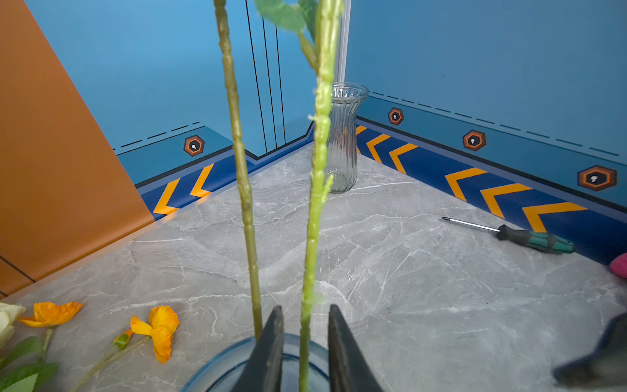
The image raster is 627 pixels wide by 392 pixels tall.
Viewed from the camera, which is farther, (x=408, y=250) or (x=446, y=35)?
(x=446, y=35)

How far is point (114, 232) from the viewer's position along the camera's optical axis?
459 mm

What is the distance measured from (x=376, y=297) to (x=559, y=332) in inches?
9.89

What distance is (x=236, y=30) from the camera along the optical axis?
1.514ft

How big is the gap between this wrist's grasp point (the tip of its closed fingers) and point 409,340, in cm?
29.5

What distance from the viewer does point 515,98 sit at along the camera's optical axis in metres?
0.432

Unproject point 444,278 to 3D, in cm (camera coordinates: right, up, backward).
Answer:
(23.7, -13.8, -37.3)

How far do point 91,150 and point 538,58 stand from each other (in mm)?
800

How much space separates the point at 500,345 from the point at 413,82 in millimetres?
518

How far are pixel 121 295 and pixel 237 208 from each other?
240mm

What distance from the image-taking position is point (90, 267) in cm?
39.8

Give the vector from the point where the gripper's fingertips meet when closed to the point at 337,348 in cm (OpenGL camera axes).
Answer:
(1.1, 0.4, 2.4)

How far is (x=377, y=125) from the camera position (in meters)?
0.674

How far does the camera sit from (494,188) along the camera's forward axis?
1.704 feet

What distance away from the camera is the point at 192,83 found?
445mm

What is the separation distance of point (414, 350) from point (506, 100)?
0.476 meters

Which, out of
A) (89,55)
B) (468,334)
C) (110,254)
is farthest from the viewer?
(110,254)

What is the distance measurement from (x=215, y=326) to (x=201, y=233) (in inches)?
7.30

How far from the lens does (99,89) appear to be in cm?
35.5

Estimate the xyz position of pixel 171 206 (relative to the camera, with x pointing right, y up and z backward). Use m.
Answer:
(-0.318, -0.033, -0.521)

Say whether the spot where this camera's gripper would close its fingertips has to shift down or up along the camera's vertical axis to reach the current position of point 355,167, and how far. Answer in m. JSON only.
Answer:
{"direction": "up", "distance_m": 0.106}

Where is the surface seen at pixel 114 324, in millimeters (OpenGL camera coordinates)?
(-284, -185, -326)

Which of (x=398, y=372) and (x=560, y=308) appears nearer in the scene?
(x=398, y=372)

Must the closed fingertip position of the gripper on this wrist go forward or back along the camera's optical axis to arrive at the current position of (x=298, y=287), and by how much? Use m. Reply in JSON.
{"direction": "forward", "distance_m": 0.269}

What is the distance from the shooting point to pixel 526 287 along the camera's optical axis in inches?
14.13

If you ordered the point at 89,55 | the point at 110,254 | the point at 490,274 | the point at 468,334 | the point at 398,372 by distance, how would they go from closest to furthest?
the point at 398,372 < the point at 468,334 < the point at 89,55 < the point at 490,274 < the point at 110,254

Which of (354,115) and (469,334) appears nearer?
(469,334)
